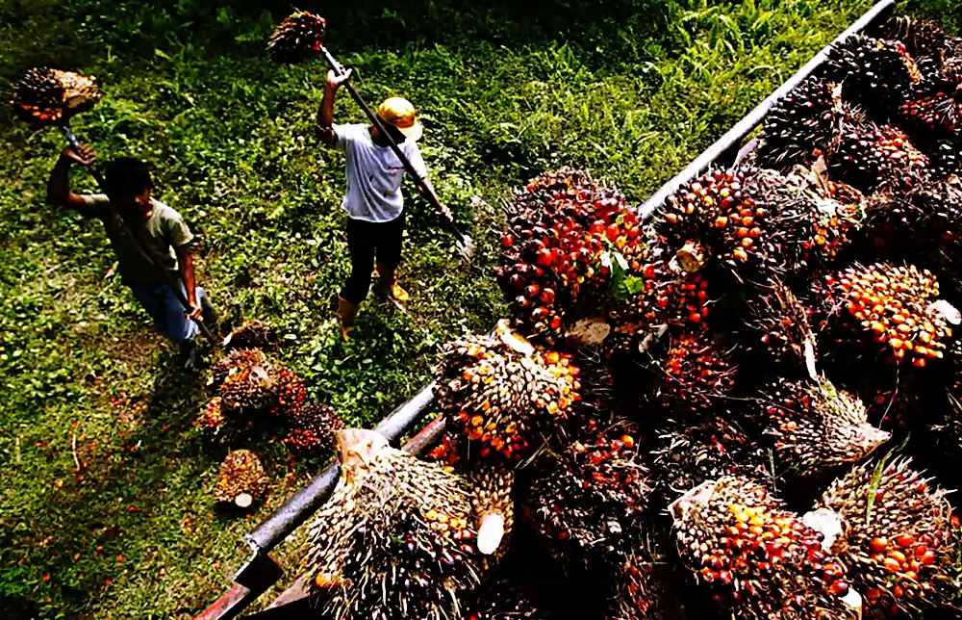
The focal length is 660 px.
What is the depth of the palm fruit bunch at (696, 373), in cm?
214.3
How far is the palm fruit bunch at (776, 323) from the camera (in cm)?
219.3
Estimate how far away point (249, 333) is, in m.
4.844
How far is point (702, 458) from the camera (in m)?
2.053
